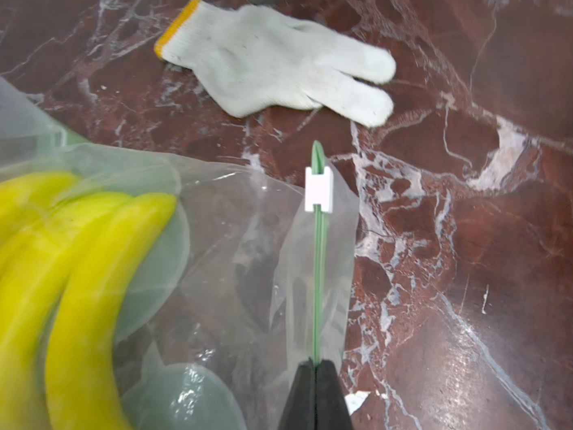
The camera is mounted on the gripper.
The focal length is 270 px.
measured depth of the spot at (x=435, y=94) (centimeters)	21.2
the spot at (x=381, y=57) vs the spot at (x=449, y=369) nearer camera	spot at (x=449, y=369)
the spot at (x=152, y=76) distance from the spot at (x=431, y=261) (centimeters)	27.8
